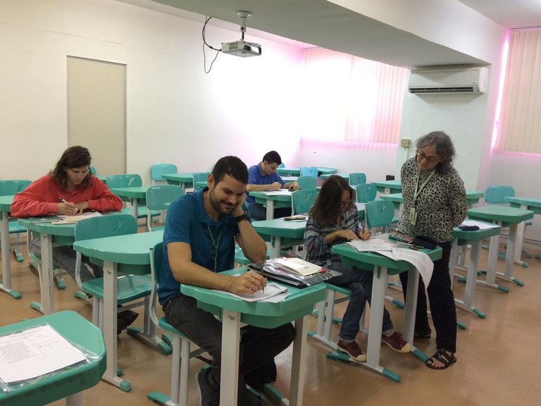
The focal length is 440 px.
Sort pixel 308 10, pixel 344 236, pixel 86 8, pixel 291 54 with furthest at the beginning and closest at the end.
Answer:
1. pixel 291 54
2. pixel 86 8
3. pixel 308 10
4. pixel 344 236

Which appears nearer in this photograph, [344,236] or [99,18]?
[344,236]

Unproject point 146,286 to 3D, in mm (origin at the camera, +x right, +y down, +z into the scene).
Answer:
(-717, 484, 2576)

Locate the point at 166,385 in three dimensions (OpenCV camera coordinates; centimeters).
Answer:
(-56, 99, 241)

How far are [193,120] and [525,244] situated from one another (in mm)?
5263

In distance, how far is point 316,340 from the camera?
120 inches

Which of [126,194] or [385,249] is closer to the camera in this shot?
[385,249]

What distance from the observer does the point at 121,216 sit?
107 inches

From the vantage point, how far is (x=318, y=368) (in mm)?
2701

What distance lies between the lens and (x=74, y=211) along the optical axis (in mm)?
2943

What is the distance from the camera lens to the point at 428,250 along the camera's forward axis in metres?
2.63

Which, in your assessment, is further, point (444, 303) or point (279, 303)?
point (444, 303)

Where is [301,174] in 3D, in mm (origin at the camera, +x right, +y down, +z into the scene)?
(528, -481, 7480)

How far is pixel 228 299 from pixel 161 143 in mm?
5497

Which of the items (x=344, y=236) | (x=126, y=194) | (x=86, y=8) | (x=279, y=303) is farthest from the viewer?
(x=86, y=8)

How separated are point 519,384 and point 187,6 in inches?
144

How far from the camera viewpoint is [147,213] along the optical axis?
4496mm

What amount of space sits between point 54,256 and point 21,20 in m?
3.67

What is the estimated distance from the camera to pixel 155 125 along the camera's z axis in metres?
6.65

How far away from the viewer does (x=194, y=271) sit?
5.84ft

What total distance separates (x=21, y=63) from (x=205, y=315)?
15.6ft

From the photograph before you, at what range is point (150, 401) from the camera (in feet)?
7.43

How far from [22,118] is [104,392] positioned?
13.7ft
